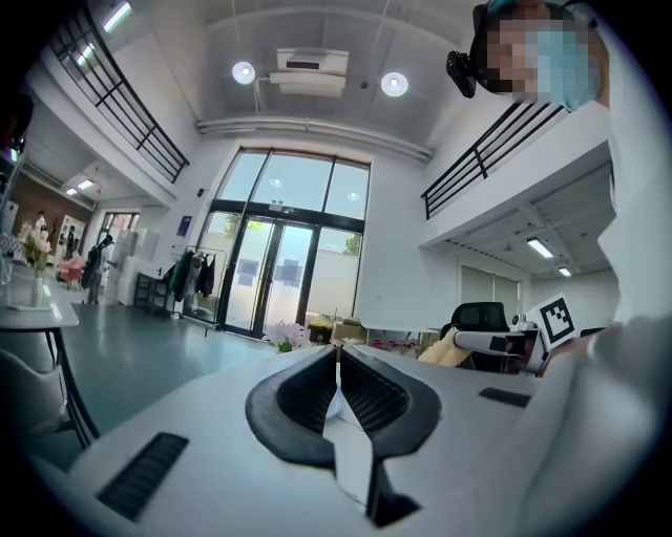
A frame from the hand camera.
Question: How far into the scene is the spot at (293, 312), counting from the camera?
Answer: 2.78 m

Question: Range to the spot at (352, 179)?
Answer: 3.44 m

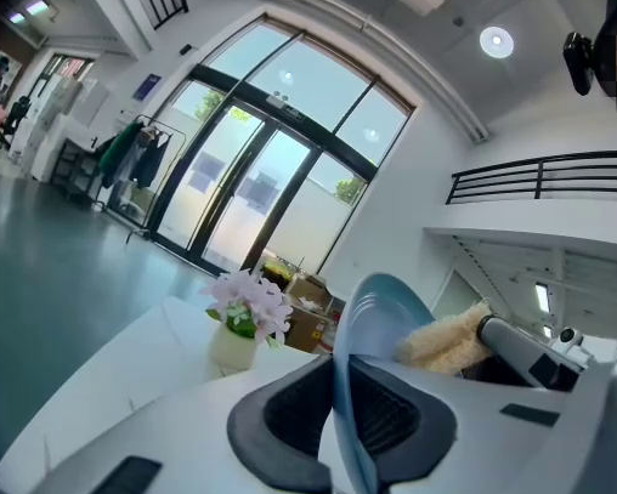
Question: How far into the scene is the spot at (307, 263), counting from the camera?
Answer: 2.71 m

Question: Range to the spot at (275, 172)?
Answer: 2.54 m

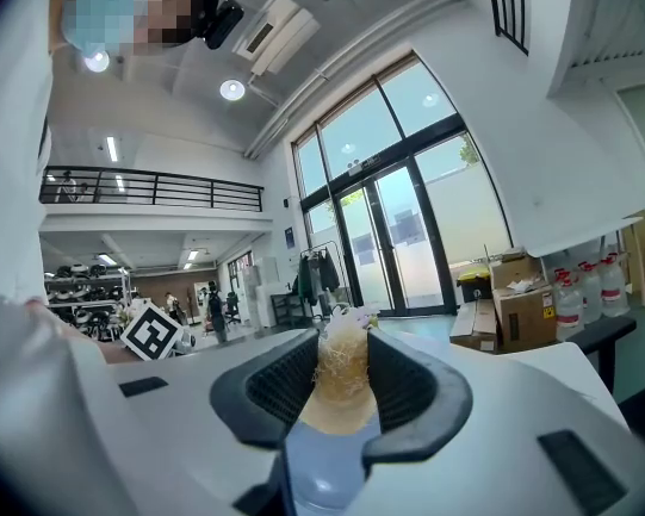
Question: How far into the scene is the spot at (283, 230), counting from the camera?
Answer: 4.01 m

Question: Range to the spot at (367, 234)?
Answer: 2.91 m

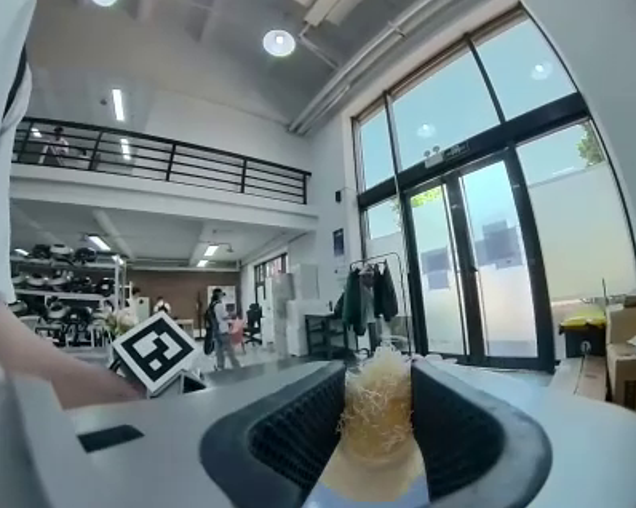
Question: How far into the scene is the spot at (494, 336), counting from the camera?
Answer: 2.04 m

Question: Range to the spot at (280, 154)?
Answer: 4.68 m

